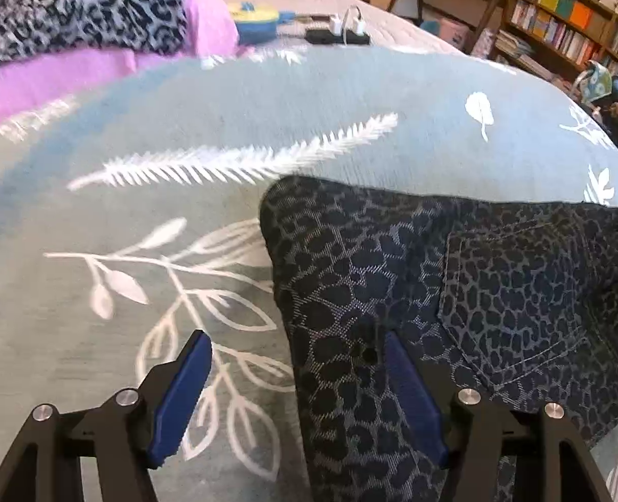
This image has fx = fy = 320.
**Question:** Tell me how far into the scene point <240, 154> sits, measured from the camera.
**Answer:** roughly 24.6 centimetres

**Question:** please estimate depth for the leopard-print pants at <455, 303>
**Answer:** roughly 14.4 centimetres

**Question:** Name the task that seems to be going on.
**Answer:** Handling or folding clothes

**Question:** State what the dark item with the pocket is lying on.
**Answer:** It is lying on a grey-blue cloth with white leaf patterns.

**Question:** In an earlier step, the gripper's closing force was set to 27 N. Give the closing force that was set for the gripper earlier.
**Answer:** 27 N

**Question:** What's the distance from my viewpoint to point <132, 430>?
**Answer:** roughly 6.0 centimetres

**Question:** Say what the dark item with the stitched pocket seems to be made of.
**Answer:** It seems to be made of woven fabric, possibly denim.

